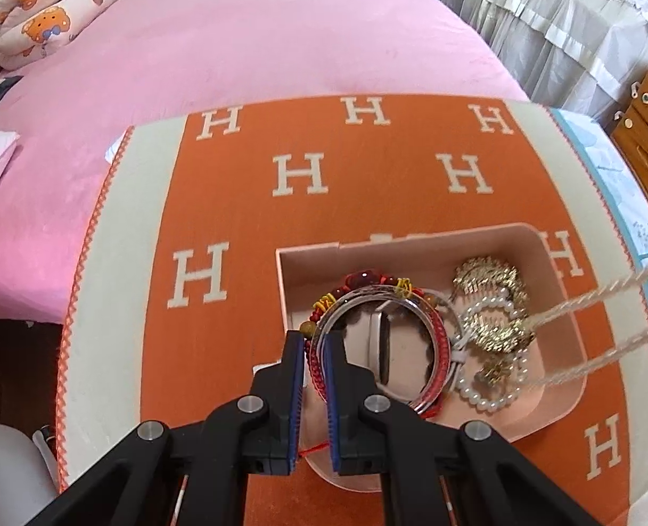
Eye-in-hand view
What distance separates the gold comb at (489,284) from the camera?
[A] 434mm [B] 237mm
[B]
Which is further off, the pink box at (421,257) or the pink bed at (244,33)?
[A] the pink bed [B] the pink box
[A]
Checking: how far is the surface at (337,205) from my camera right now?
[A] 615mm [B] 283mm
[B]
